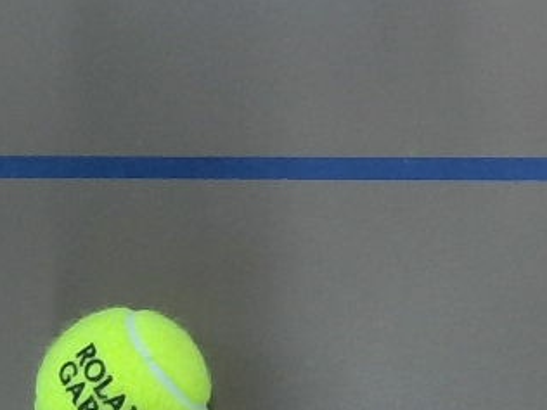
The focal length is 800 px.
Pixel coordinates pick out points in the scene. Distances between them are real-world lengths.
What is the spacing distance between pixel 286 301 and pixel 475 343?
8.4cm

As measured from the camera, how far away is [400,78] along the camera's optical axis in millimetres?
349

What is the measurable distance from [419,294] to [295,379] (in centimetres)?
6.6

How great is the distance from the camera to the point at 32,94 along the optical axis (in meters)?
0.35

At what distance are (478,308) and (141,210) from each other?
0.506 feet

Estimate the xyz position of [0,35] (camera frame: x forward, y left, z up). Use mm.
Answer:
(352, 122, 76)

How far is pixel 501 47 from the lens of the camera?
34.7 centimetres

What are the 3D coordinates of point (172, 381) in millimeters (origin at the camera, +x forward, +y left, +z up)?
(301, 38, -66)

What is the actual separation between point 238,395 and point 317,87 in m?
0.14

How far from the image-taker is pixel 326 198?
352 mm

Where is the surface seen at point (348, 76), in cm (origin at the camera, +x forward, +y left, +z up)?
(35.0, -3.3, 5.6)

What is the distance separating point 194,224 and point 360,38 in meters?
0.11

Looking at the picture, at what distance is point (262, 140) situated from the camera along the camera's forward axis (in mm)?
352

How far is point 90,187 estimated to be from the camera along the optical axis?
0.35 m

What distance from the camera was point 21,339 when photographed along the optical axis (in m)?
0.36

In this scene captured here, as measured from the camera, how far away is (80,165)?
13.93 inches

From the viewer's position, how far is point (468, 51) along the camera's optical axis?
0.35m
